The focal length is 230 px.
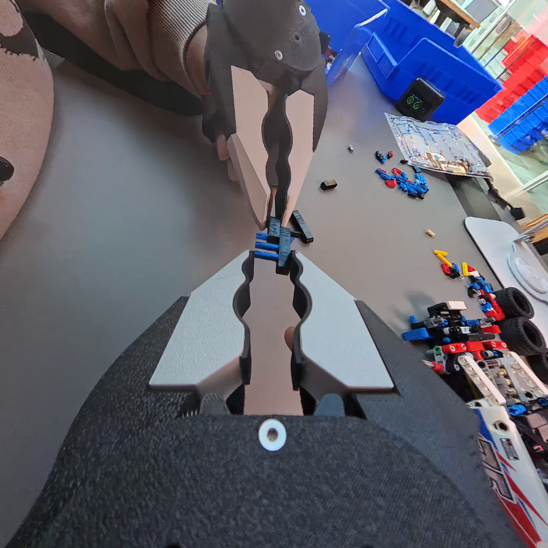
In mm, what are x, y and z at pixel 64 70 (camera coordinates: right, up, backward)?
(-199, 193, -218)

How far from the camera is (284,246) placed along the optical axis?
15.4cm

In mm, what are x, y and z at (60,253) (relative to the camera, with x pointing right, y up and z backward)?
(-140, 14, -150)

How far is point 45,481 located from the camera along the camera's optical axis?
0.11 meters

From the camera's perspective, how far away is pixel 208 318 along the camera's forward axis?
0.08m

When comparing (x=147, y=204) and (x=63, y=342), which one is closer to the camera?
(x=63, y=342)

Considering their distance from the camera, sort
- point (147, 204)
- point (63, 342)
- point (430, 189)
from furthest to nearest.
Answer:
point (430, 189) → point (147, 204) → point (63, 342)

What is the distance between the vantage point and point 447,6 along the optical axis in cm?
222.4

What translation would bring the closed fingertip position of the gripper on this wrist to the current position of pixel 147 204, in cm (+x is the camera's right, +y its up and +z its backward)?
(-10.4, 4.2, -3.6)

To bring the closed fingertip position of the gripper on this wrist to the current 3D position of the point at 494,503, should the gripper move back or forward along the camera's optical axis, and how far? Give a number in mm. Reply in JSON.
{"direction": "back", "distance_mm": 109}

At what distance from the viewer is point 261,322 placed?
7.09 inches

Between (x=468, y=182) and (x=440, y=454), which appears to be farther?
(x=468, y=182)

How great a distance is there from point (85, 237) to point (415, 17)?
2.799 feet

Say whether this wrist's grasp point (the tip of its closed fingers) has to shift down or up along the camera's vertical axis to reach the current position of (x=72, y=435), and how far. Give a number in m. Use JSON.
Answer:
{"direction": "down", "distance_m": 0.051}

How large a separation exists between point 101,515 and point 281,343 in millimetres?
144

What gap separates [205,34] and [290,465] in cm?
27.2

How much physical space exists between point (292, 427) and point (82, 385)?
0.445 ft

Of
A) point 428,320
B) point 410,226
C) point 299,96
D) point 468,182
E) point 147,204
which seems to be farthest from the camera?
point 468,182

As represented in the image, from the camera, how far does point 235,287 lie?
0.10m

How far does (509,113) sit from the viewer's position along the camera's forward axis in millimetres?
3503

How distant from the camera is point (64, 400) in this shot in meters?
0.12

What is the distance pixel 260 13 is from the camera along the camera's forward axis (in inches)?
5.73

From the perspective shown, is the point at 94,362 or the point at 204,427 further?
the point at 94,362

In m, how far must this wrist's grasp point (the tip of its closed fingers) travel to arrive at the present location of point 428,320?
0.17

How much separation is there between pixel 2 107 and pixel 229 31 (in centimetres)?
15.5

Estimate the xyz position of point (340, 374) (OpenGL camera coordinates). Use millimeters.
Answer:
(19, -29, -66)
